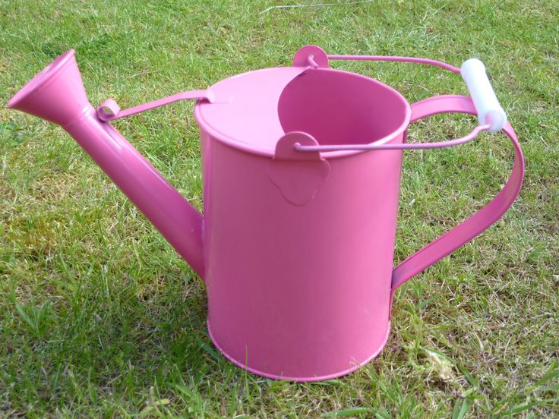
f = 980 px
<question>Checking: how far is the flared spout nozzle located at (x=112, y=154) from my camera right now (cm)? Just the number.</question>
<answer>75.3</answer>
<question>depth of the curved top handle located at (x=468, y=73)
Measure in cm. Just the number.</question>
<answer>75.4</answer>
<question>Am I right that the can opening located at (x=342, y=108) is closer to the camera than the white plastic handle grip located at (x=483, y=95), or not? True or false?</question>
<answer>false</answer>
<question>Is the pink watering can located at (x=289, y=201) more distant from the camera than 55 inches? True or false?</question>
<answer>false</answer>
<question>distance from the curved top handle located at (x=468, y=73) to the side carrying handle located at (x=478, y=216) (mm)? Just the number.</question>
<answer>118</answer>
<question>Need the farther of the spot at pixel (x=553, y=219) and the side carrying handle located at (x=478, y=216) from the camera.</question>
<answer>spot at pixel (x=553, y=219)</answer>
